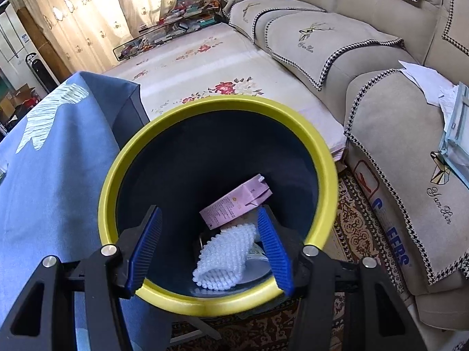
Input: How wide is the pink drink carton, so I know how far to open the claw? No need to be exact.
Output: 4cm
Input: How far is the beige sofa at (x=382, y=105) to the pink drink carton at (x=235, y=204)? No need to be exact.
Output: 52cm
Input: What's the distance to the beige sofa from the camera position? No need to be exact.
Output: 43cm
Input: what is distance of the pink drink carton to the camera
No need to be exact.
Output: 30cm
